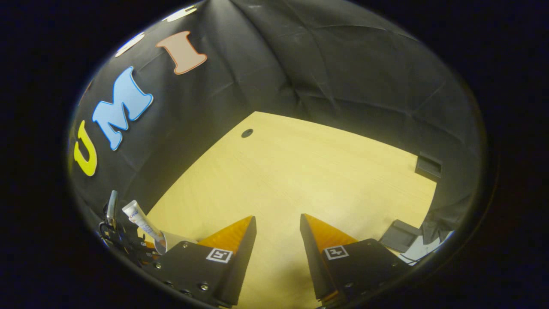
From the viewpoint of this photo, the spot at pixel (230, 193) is 35 cm away.
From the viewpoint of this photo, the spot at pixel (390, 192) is 18 cm away.
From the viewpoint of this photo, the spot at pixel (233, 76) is 51 cm away.
